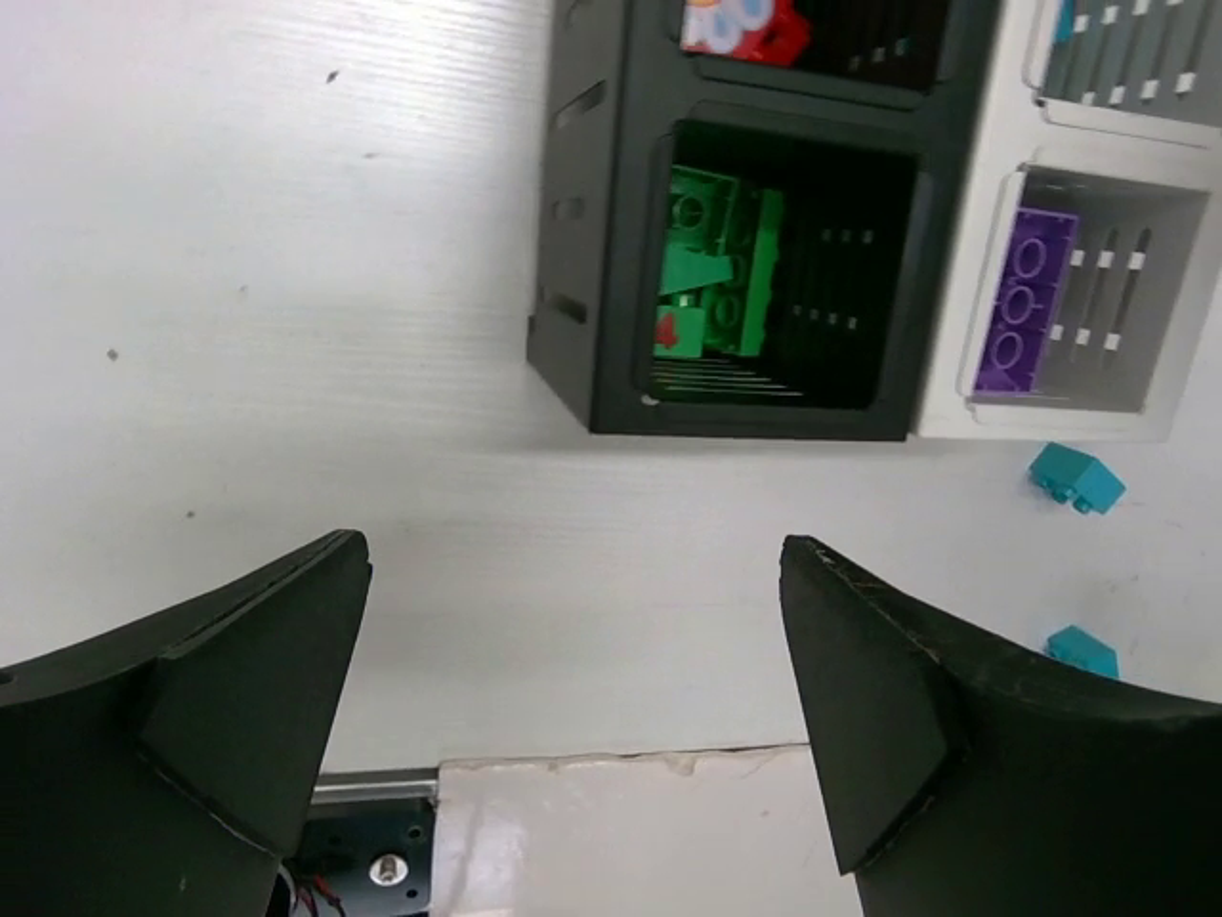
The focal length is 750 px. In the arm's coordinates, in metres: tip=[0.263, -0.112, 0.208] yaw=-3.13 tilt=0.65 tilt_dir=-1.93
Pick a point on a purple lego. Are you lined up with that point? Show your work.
Purple lego: at (1041, 243)
Where the gripper would land if lowered straight down: (470, 381)
Gap right in the image ≈ 0.188 m
Gap up in the image ≈ 0.060 m
Image right, in the arm's axes = (cos(yaw), sin(yaw)) = (cos(-3.13), sin(-3.13)) = (-1.000, -0.012)
Image up, in the arm's axes = (-sin(yaw), cos(yaw)) = (0.012, -1.000)
Move = gap right × image right + gap up × image up = 0.188 × (-1.000, -0.012) + 0.060 × (0.012, -1.000) = (-0.187, -0.062) m
New position = tip + move = (0.263, -0.112) + (-0.187, -0.062) = (0.076, -0.174) m
Length of the move = √((-0.187)² + (-0.062)²) = 0.197 m
Lined up (within 0.02 m)? 0.197 ≥ 0.02, so no
